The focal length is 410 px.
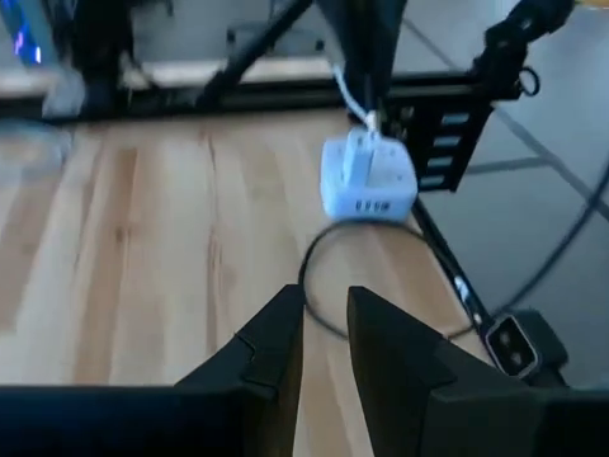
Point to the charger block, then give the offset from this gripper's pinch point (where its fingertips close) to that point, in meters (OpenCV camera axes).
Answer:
(368, 179), offset (0.063, -0.073, 0.338)

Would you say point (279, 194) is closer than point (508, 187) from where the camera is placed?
Yes

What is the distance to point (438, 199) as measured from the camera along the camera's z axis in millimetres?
1710

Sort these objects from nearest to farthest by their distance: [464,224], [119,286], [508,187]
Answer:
[119,286]
[464,224]
[508,187]

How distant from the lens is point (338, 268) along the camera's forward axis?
1.366 ft

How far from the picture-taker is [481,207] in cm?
169.8

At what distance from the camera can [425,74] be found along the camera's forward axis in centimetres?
69.7

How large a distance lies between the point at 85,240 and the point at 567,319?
144.8 cm

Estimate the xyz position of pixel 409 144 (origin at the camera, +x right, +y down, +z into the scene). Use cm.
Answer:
(17.4, -14.1, 69.4)

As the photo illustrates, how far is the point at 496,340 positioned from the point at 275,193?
27.7 centimetres

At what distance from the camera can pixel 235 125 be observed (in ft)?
1.931

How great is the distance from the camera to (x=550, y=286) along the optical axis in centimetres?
143.3

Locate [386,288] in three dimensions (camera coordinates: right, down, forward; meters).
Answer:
(0.079, 0.059, 0.402)

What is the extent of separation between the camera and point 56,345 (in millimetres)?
337

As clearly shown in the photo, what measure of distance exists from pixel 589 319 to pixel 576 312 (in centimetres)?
3.9

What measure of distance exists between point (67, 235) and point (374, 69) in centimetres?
35.1

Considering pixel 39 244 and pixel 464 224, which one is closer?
pixel 39 244

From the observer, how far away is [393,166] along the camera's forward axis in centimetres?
47.1
